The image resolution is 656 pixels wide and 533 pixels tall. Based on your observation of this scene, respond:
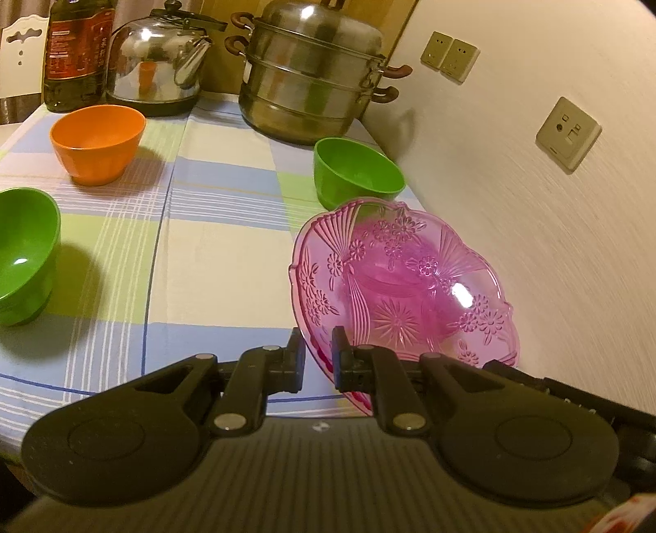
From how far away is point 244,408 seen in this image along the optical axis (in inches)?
2.53

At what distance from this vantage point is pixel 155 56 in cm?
43.3

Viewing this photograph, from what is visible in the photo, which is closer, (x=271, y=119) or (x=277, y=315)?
(x=277, y=315)

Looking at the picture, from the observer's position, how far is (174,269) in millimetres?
309

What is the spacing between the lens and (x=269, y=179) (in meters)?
0.481

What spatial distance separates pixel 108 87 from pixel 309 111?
0.439 m

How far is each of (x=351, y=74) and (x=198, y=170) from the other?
32.6 cm

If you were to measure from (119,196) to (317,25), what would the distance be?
0.431m

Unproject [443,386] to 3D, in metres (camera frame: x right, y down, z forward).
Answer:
(0.034, 0.035, 0.073)

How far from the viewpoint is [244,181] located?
0.456 m

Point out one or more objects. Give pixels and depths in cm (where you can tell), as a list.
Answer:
- oil bottle (76,53)
- steel steamer pot (314,74): 48.4 cm
- green bowl (357,174)
- wall (533,205): 36.7 cm
- pink transparent plate (404,283)
- orange bowl (99,142)

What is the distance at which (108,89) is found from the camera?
45.6 cm

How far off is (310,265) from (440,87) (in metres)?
0.585

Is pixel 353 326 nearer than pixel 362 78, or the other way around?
pixel 353 326

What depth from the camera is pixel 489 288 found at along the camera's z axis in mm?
219

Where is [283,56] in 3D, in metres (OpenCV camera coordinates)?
(-0.065, -0.365, 0.465)

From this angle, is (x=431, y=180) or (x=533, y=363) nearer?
(x=533, y=363)

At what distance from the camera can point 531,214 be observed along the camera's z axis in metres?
0.370
